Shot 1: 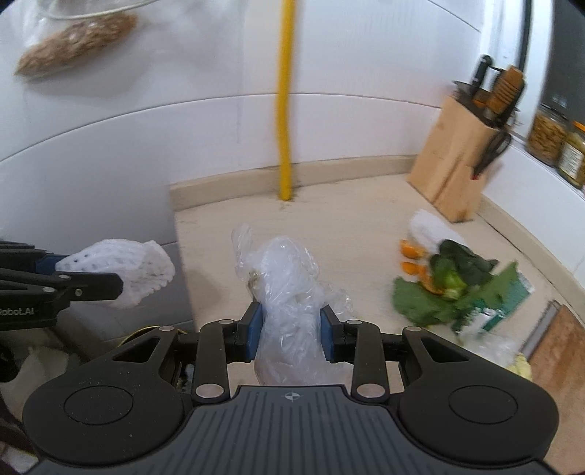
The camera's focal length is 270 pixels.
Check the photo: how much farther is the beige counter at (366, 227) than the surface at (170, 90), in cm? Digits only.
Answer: 11.0
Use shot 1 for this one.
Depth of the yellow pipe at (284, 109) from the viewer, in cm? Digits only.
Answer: 38.0
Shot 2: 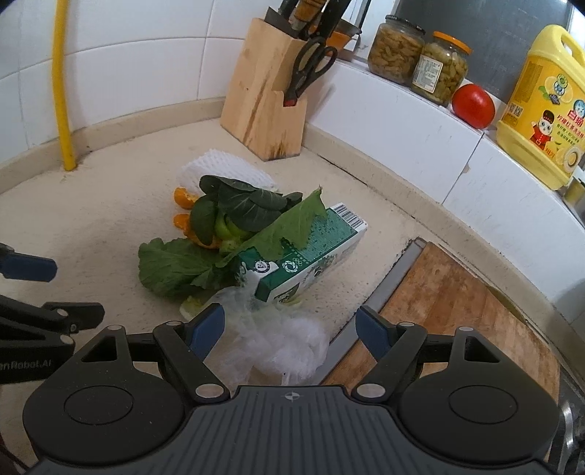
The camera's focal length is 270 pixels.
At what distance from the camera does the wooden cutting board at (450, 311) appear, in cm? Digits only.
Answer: 24.7
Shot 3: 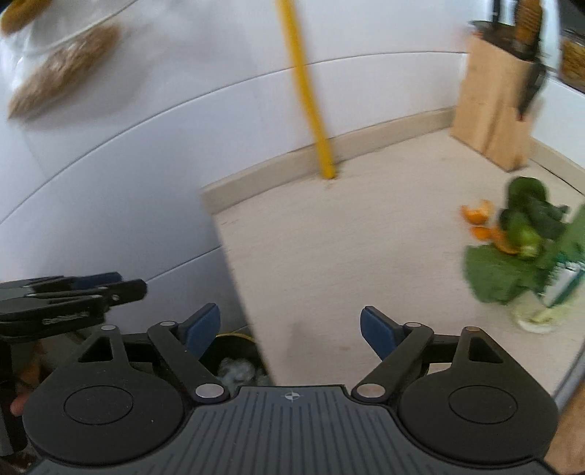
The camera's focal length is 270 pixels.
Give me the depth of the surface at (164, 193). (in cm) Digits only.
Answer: 37.1
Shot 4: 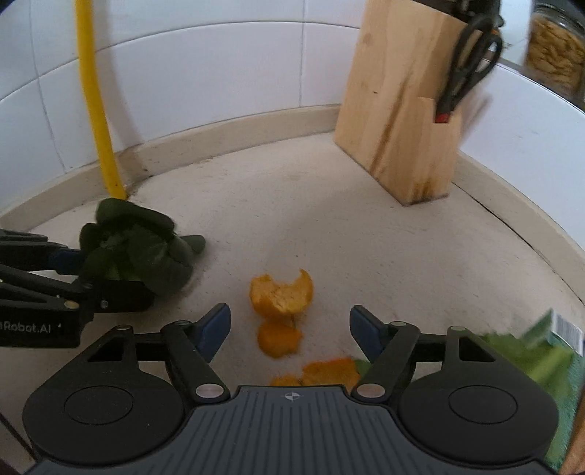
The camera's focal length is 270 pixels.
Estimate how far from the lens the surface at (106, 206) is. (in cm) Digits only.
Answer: 13.2
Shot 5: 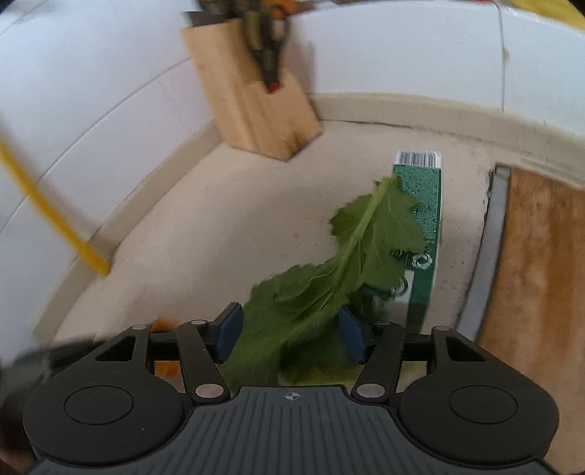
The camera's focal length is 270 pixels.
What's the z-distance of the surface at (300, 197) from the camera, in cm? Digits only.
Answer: 28.9
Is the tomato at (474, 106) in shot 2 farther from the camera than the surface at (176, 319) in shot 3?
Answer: nope
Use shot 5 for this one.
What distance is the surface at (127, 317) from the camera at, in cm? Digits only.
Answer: 26.7
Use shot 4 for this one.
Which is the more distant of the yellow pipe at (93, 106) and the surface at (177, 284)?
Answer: yellow pipe at (93, 106)
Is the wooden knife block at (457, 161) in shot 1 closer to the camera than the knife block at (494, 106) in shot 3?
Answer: nope
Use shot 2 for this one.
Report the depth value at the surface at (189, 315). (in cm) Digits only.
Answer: 19.8
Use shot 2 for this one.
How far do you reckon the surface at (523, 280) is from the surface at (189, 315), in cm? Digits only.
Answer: 44.8
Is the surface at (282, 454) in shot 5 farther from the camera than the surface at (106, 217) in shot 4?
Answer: nope
